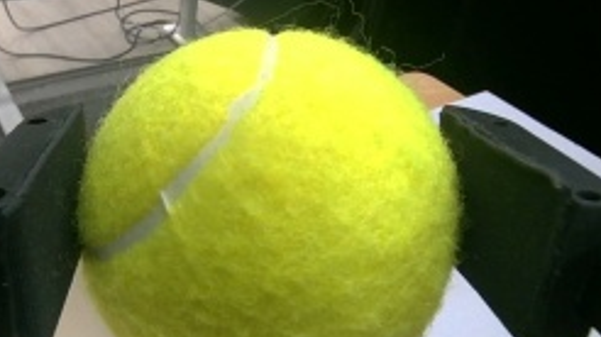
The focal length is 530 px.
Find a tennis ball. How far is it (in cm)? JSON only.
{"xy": [267, 191], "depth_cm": 7.9}
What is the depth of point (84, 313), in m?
0.212
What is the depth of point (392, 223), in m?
0.082
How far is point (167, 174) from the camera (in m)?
0.084
